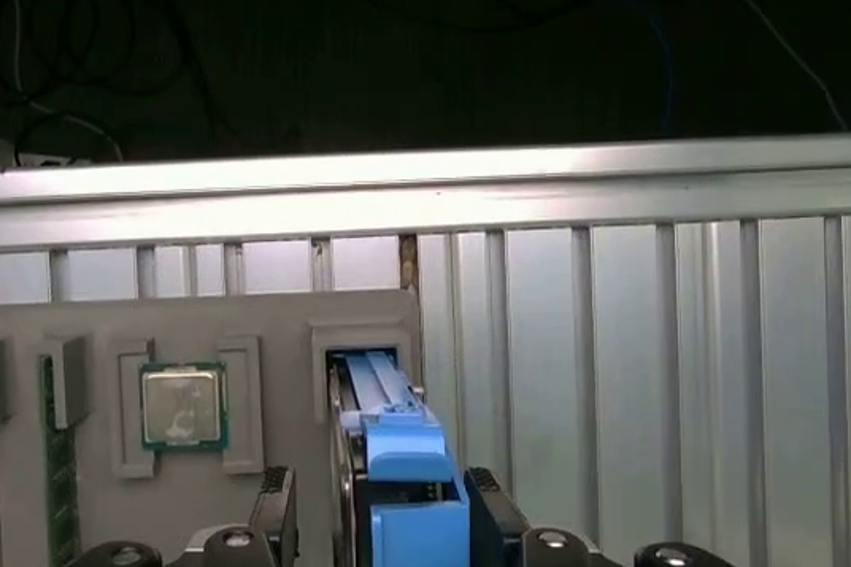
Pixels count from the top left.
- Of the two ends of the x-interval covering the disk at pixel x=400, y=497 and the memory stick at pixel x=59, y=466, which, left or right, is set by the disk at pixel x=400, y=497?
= right
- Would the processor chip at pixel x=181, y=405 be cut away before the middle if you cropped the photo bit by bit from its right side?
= no
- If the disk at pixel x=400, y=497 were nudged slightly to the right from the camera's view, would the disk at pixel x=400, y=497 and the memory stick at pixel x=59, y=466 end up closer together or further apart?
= further apart
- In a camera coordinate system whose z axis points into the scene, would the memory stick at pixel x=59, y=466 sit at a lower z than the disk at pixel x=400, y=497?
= no
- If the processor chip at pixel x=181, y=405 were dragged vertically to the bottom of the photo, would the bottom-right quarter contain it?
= no
